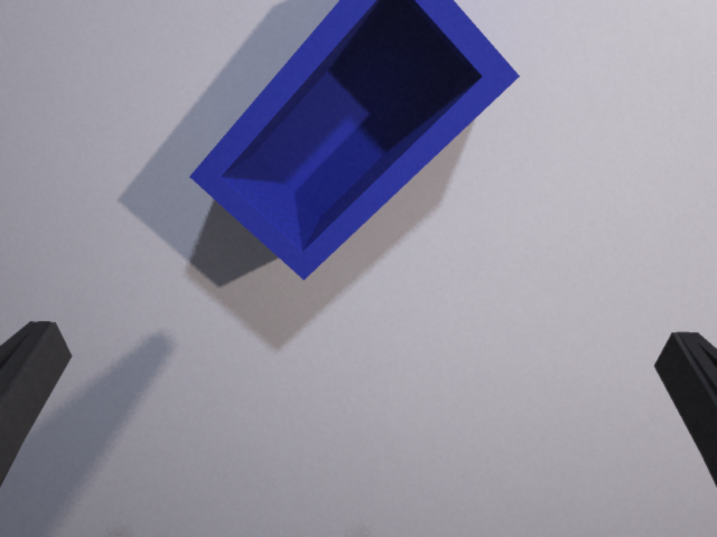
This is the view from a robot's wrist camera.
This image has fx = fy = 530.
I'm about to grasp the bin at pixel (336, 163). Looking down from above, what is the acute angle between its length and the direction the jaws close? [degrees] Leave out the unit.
46

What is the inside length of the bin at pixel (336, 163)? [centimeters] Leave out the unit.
9

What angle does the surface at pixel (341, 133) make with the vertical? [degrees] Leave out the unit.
90

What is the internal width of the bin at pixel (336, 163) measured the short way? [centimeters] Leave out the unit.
4

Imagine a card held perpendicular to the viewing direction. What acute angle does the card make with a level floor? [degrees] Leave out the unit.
24

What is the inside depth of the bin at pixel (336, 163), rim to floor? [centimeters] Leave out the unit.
4

